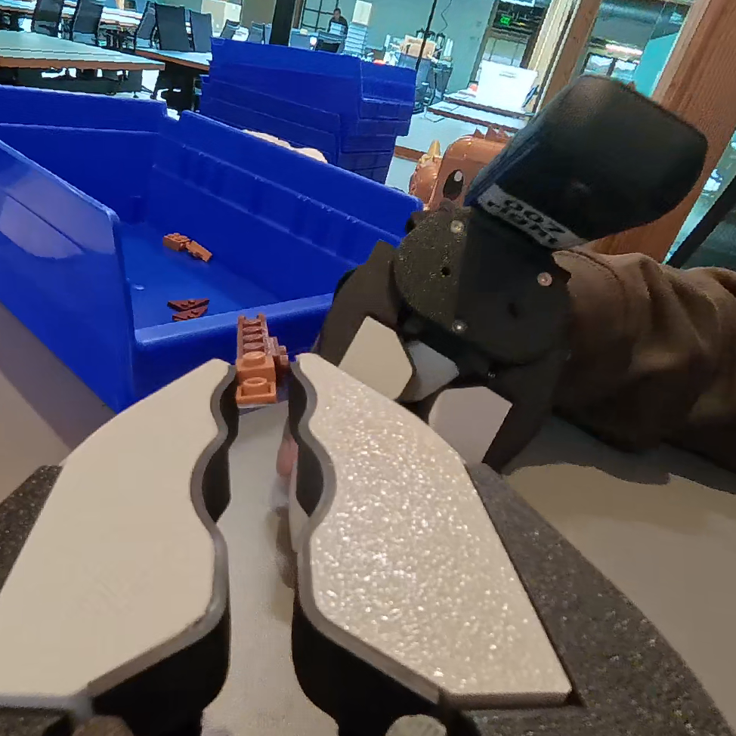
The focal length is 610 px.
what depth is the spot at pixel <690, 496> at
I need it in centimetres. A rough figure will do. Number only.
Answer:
37
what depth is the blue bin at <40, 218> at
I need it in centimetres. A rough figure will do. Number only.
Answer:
27
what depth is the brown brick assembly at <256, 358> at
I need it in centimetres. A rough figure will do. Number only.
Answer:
13
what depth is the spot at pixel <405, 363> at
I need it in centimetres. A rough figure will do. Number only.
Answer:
24
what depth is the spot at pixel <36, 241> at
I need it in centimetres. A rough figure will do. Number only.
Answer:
28
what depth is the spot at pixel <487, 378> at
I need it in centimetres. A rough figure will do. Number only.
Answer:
25
